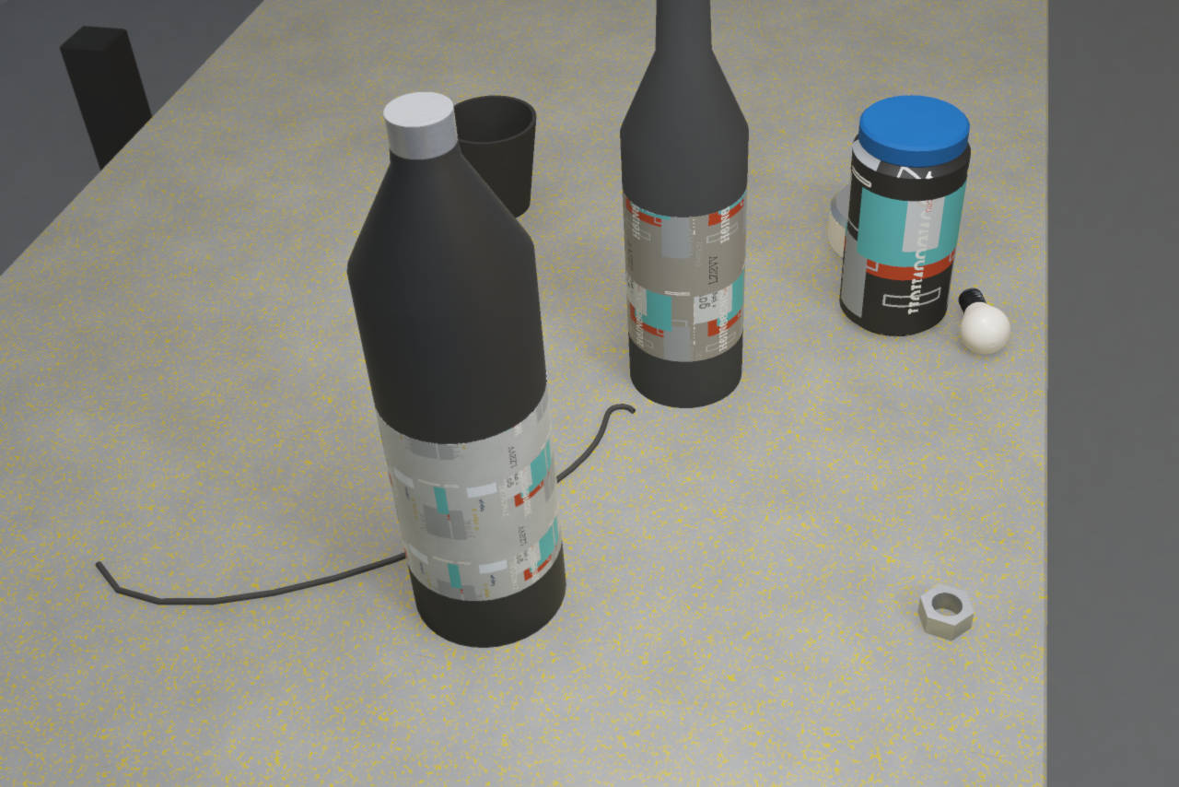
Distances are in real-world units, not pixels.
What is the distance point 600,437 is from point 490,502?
0.662ft

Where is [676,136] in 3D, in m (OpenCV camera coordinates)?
(0.049, -0.145, 0.768)

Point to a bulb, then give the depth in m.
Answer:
(982, 323), 0.899 m

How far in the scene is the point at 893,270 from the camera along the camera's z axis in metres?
0.896

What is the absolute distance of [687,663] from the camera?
73.8cm

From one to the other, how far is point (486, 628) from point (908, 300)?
1.218 ft

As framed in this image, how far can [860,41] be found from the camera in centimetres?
126.8

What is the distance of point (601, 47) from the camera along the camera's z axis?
1285 millimetres

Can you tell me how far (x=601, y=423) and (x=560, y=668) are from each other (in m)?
0.195

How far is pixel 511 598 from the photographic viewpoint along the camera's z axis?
0.731m

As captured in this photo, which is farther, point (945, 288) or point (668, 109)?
point (945, 288)

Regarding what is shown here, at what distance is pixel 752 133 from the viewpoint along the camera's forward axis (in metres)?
1.153

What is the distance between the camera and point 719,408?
89.2 cm

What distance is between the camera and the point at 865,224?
888mm

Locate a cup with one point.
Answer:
[500,156]

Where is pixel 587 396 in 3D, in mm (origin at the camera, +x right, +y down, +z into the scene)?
(-2, 2, 908)

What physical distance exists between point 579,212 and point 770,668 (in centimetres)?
46.3

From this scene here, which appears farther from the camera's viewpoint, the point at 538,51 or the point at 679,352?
the point at 538,51
